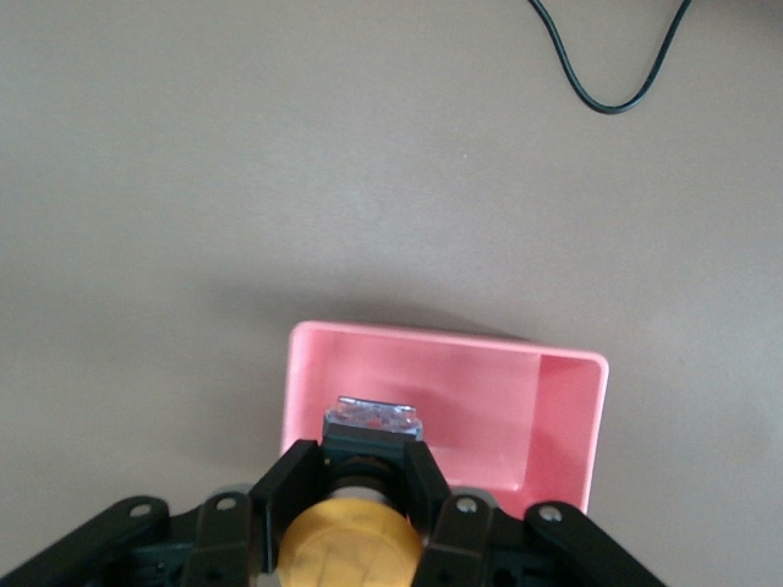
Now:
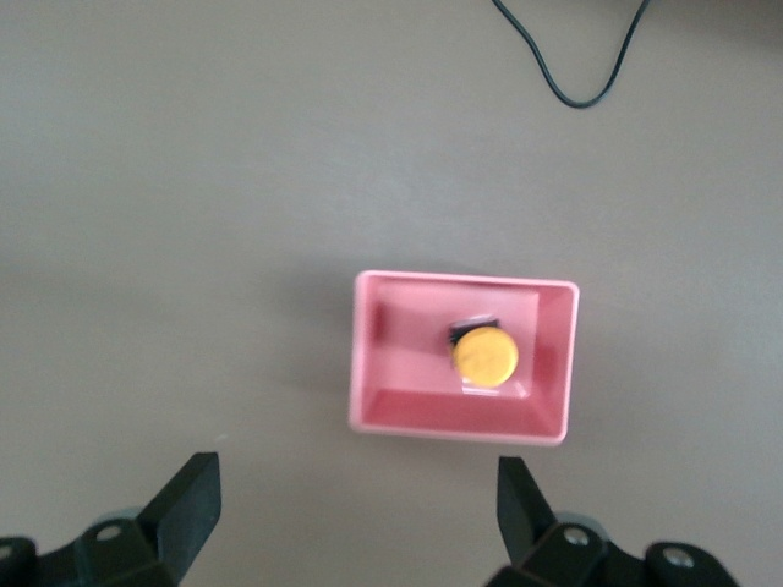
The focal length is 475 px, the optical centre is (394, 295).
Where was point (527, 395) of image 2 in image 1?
[521, 490]
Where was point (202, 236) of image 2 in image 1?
[85, 250]
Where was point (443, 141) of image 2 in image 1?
[426, 143]
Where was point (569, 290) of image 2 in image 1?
[595, 364]
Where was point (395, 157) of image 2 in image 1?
[360, 159]
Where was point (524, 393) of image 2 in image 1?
[517, 486]
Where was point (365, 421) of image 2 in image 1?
hidden
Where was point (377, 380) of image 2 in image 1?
hidden
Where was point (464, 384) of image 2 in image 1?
hidden
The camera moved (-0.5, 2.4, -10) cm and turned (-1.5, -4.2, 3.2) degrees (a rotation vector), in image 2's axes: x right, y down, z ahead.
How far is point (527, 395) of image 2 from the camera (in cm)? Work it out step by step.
Match in image 1: (521, 490)
Lens distortion: small
Corrected for the turn = (521, 490) rotated by (1.5, 4.2, -3.2) degrees = (568, 472)
Parallax in y = 472 − 395 = 77 px
Pixels from centre = 472 − 295 = 177 px
Depth = (focal length × move down − pixels from centre × move ahead) / parallax = (475 × 2.4 − 177 × (-10)) / 77 = (1140 − (-1770)) / 77 = 2910 / 77 = 37.8 cm
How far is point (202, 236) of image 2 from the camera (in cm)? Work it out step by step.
Match in image 1: (85, 250)
Lens distortion: small
Corrected for the turn = (85, 250) rotated by (1.5, 4.2, -3.2) degrees = (129, 255)
Parallax in x = 129 − 202 = -73 px
Pixels from centre = 129 − 394 = -265 px
Depth = (focal length × move right − pixels from centre × move ahead) / parallax = (475 × (-0.5) − (-265) × (-10)) / (-73) = (-237.5 − 2650) / (-73) = -2887.5 / (-73) = 39.6 cm
